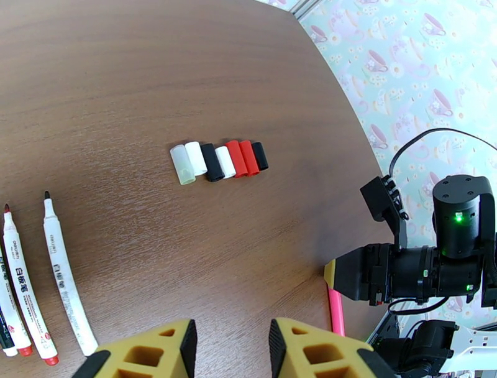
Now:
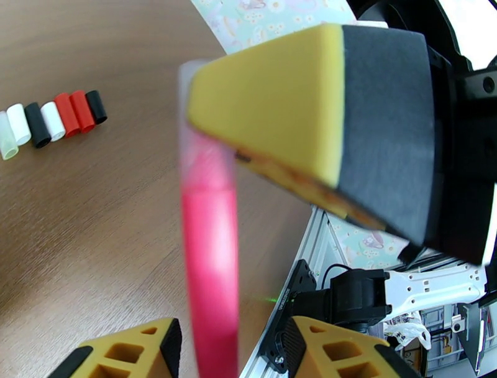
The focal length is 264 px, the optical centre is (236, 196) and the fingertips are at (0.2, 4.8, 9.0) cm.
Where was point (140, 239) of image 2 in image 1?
[281, 269]
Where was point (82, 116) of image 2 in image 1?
[250, 163]
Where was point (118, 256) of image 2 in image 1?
[262, 279]
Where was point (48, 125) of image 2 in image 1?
[221, 165]
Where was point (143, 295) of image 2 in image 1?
[272, 313]
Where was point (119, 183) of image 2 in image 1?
[272, 222]
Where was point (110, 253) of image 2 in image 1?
[256, 275]
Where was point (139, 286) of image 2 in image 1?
[271, 305]
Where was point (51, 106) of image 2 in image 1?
[224, 149]
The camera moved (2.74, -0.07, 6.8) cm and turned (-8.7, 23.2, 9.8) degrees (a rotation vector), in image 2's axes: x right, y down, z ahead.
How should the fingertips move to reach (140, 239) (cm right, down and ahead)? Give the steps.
In image 1: (281, 269)
Lens distortion: too large to triangulate
Depth ≈ 22.0 cm
Right of the camera ≈ -8.5 cm
Down from the camera ≈ 3.8 cm
From the fingertips = (right, down, depth) - fingertips = (-8.5, 3.8, 22.0) - (0.2, 4.8, 9.0) = (-8.7, -1.0, 13.0) cm
Would closing now pinch that exact spot? no
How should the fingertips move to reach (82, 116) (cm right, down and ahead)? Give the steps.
In image 1: (250, 163)
Lens distortion: too large to triangulate
Depth ≈ 18.9 cm
Right of the camera ≈ -13.3 cm
Down from the camera ≈ -6.9 cm
From the fingertips = (right, down, depth) - fingertips = (-13.3, -6.9, 18.9) - (0.2, 4.8, 9.0) = (-13.5, -11.7, 9.9) cm
Would closing now pinch that exact spot? no
